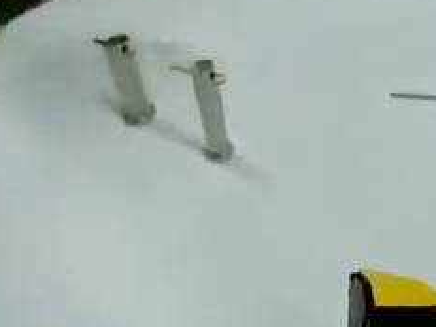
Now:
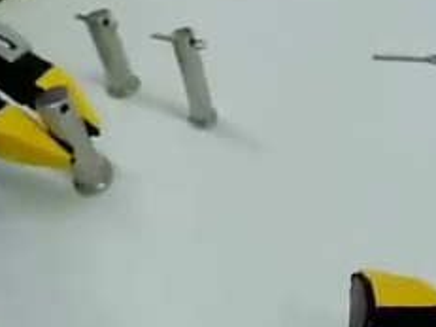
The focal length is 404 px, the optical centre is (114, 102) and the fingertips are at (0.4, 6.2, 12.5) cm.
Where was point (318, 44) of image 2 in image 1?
[335, 79]
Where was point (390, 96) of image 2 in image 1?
[403, 132]
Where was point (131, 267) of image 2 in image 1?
[135, 292]
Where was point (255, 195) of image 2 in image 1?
[266, 231]
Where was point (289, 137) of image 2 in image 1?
[303, 173]
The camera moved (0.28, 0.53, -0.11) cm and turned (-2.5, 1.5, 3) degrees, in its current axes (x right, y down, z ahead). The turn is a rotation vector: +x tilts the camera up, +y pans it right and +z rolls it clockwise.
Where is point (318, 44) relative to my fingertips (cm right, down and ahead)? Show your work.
Match in image 1: (335, 79)
Lens distortion: too large to triangulate
Depth ~ 27.5 cm
Right of the camera ~ 15.3 cm
Down from the camera ~ -4.4 cm
From the fingertips = (right, down, depth) - fingertips = (15.3, -4.4, 27.5) - (0.4, 6.2, 12.5) = (14.9, -10.6, 15.0) cm
Between the fingers? no
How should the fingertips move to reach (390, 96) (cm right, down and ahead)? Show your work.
Match in image 1: (403, 132)
Lens distortion: too large to triangulate
Depth ~ 20.8 cm
Right of the camera ~ 17.0 cm
Down from the camera ~ -0.4 cm
From the fingertips = (right, down, depth) - fingertips = (17.0, -0.4, 20.8) - (0.4, 6.2, 12.5) = (16.6, -6.6, 8.3) cm
Between the fingers? no
